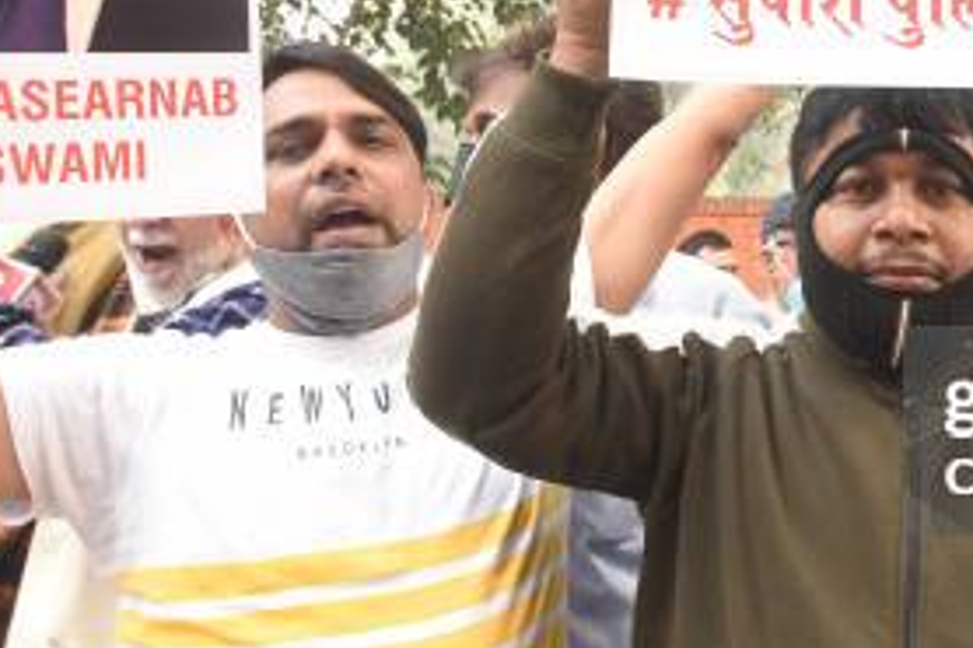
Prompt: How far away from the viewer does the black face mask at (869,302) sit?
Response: Roughly 1.23m.

